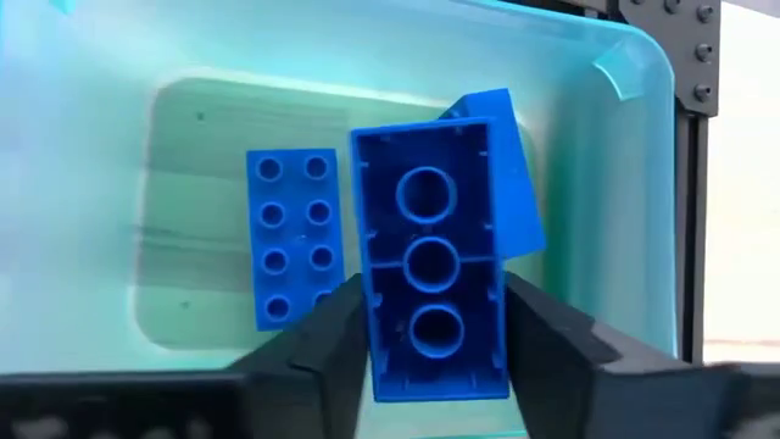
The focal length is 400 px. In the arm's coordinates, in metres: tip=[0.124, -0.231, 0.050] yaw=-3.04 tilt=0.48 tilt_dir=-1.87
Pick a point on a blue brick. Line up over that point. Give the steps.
Blue brick: pixel (425, 232)
Going straight down, the gripper lands at: (435, 288)
Error right in the image ≈ -0.010 m
Error up in the image ≈ 0.014 m
Image right, in the arm's axes = (cos(yaw), sin(yaw)) = (cos(-3.04), sin(-3.04)) = (-0.995, -0.101)
Image up, in the arm's axes = (-sin(yaw), cos(yaw)) = (0.101, -0.995)
Move = error right * image right + error up * image up = -0.010 * (-0.995, -0.101) + 0.014 * (0.101, -0.995) = (0.011, -0.013) m
Goal = tip + move = (0.124, -0.231) + (0.011, -0.013) = (0.135, -0.244) m
Distance to move = sqrt(0.011^2 + (-0.013)^2) = 0.017 m
Lined up already (within 0.02 m)? 0.017 < 0.02, so yes
